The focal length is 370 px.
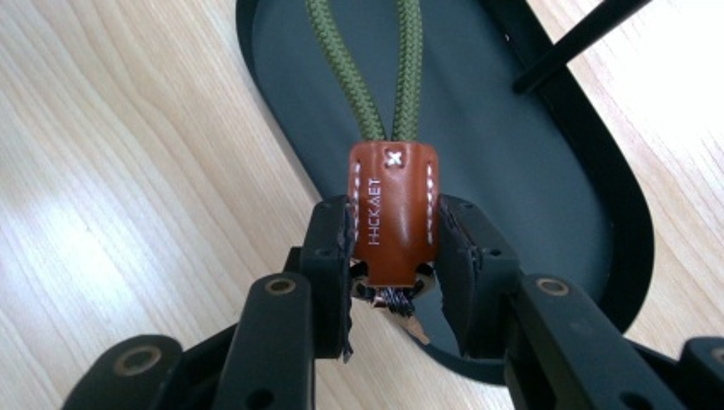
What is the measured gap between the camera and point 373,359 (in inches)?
8.73

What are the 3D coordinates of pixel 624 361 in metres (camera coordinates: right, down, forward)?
(0.037, 0.022, 0.052)

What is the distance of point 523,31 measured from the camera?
0.223 m

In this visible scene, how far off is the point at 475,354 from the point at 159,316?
204 mm

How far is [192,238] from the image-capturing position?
0.729ft

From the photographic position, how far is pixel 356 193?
0.316 ft

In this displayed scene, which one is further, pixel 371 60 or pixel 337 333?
pixel 371 60

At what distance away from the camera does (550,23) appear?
0.778 ft

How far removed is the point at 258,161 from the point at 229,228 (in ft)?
0.144

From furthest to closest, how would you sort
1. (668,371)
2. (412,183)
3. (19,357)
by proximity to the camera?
(19,357) → (412,183) → (668,371)

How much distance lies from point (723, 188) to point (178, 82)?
34.9cm

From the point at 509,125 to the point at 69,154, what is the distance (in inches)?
10.64

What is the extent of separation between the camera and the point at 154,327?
0.717 feet

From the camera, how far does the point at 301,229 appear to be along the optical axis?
0.737ft

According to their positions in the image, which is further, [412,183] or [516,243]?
[516,243]

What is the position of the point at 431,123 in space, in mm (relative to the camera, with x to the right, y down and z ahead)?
(43, -50, 230)

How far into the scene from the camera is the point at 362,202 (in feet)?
0.312

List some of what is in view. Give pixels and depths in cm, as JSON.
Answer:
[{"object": "dark oval tray", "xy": [547, 161], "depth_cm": 23.1}]
